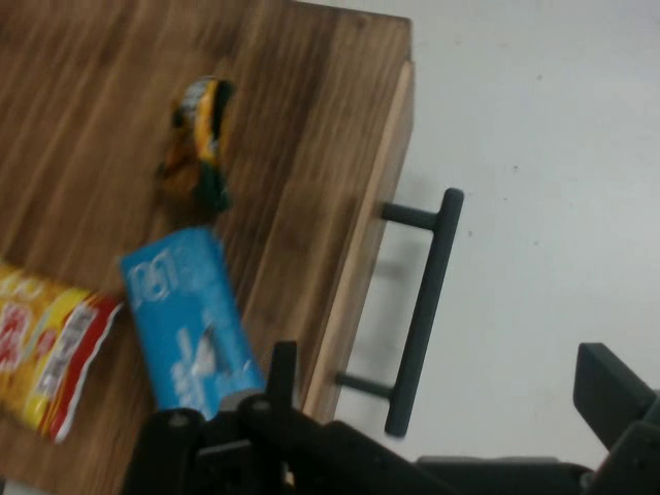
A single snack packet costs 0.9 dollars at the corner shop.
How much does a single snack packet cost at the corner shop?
A single snack packet costs 0.9 dollars.
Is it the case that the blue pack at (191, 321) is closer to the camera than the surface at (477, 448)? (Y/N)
Y
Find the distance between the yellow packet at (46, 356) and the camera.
approx. 35.1 cm
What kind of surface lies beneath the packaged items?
They are lying on a brown wooden surface with visible grain.
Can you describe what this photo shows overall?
A brown wooden tray or box with a dark bar handle holds a blue pack, a yellow and red packet, and a small shiny wrapped item. It rests on a pale surface, and black gripper parts show along the bottom of the view.
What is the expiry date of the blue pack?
The photo doesn't show the expiry date of the blue pack, so I can't tell.
